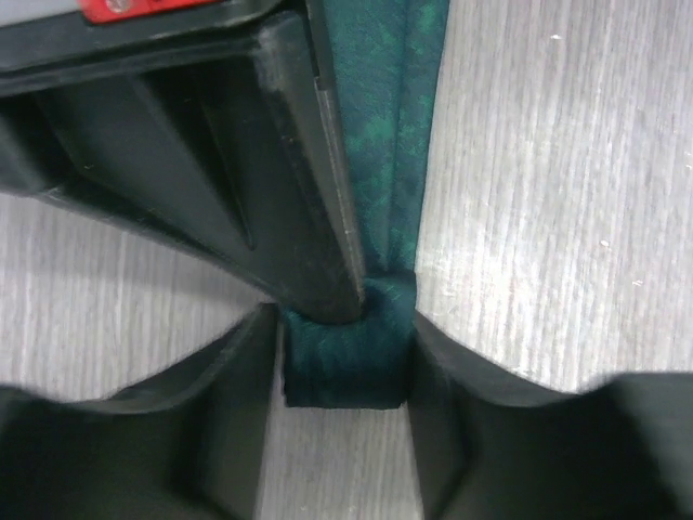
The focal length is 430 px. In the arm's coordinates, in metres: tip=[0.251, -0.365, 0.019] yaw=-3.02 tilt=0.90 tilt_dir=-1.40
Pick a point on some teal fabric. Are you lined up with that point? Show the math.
Teal fabric: pixel (386, 42)
Where the gripper would land if lowered straight down: (337, 314)
Offset right in the picture ≈ 0.016 m
Offset up in the picture ≈ 0.092 m
Picture right, in the arm's axes = (cos(yaw), sin(yaw)) = (cos(-3.02), sin(-3.02)) = (-0.993, -0.121)
Picture up, in the arm's axes = (-sin(yaw), cos(yaw)) = (0.121, -0.993)
Move = offset right × picture right + offset up × picture up = 0.016 × (-0.993, -0.121) + 0.092 × (0.121, -0.993) = (-0.005, -0.093) m
Goal = tip + move = (0.251, -0.365) + (-0.005, -0.093) = (0.246, -0.458) m
Distance to move = √((-0.005)² + (-0.093)²) = 0.093 m
Lined up (within 0.02 m)? 0.093 ≥ 0.02, so no
